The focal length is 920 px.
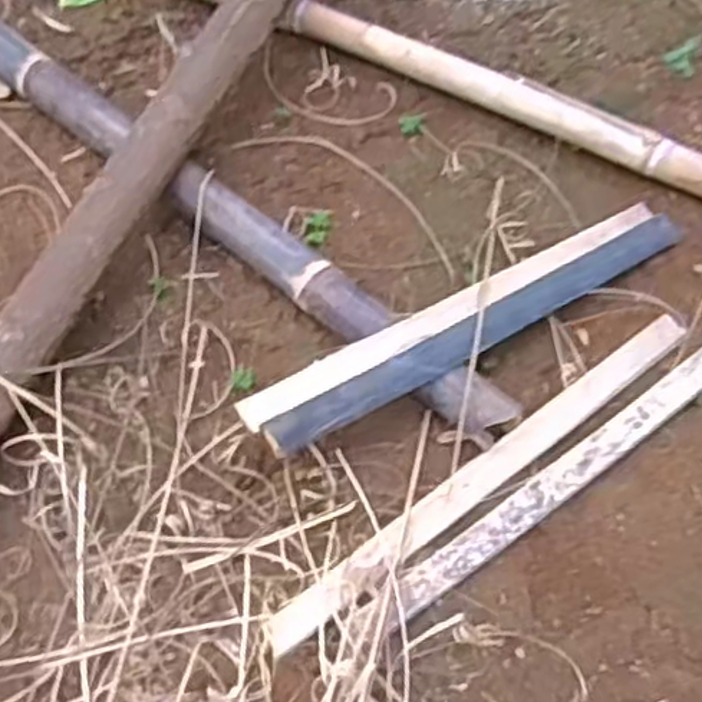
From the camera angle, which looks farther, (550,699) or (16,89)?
(16,89)

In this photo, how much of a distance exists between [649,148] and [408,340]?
1.029ft

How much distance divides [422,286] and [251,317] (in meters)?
0.156

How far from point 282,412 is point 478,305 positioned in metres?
0.201

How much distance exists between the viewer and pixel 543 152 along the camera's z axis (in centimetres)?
90.6

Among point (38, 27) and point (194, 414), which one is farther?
point (38, 27)

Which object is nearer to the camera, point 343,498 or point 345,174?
point 343,498

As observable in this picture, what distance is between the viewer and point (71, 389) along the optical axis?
30.13 inches

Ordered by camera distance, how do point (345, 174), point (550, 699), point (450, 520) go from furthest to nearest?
point (345, 174) > point (450, 520) > point (550, 699)

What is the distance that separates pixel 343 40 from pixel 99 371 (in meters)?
0.426

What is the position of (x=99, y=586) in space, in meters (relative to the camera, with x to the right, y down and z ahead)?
(-0.186, 0.175, 0.666)

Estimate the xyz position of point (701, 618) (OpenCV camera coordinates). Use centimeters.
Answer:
(25.9, 19.9, 69.5)

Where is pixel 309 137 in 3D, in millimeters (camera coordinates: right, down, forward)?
(-42, -209, 914)

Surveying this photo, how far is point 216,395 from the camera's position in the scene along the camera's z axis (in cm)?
78.8

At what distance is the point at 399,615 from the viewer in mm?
675

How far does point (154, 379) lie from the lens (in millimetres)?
777

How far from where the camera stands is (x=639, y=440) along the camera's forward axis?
759 mm

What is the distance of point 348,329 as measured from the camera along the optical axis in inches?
30.82

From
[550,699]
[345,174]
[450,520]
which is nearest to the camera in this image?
[550,699]

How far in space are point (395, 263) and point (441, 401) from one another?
0.158 m

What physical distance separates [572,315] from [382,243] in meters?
0.182

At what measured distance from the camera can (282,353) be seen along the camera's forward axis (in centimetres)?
82.1

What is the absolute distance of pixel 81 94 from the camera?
883mm
